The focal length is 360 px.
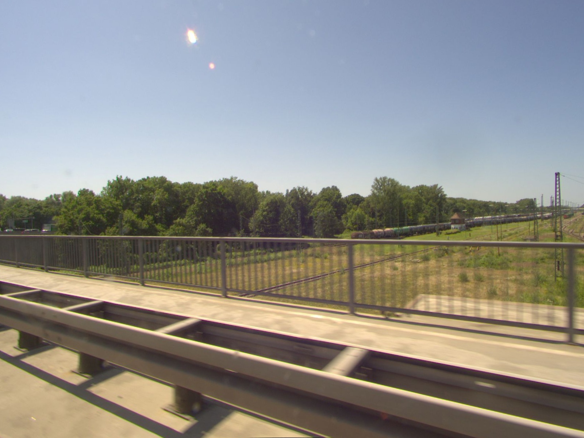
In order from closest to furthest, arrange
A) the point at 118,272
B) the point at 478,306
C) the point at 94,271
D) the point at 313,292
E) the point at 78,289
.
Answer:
the point at 78,289, the point at 118,272, the point at 94,271, the point at 478,306, the point at 313,292

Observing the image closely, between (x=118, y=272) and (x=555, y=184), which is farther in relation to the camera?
(x=555, y=184)

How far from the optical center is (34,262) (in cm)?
1064

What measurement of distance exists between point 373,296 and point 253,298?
48.0 ft

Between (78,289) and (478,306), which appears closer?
(78,289)

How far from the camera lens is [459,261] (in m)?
73.0

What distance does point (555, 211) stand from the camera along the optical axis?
46.4 meters

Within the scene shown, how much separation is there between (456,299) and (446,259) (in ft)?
125

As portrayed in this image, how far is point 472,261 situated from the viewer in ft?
206

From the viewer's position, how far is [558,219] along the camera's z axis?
4640cm

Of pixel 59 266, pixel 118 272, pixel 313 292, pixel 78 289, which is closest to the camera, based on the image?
pixel 78 289

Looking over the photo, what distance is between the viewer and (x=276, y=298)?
142 feet

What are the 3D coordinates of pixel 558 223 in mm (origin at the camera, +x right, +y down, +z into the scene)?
(34270, 636, 46311)

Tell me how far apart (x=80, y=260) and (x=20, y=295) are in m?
5.44

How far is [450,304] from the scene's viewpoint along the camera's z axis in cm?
3822

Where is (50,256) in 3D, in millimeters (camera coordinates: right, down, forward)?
(-6738, 1005, 9912)

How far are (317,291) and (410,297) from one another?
36.9 ft

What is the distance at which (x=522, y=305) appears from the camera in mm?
34267

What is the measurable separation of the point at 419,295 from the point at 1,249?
40297 mm

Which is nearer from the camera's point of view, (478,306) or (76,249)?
(76,249)

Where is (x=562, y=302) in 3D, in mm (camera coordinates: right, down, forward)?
(26655, 7941, 35448)

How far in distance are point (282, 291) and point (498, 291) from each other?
1061 inches

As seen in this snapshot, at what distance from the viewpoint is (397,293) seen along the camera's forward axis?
147ft
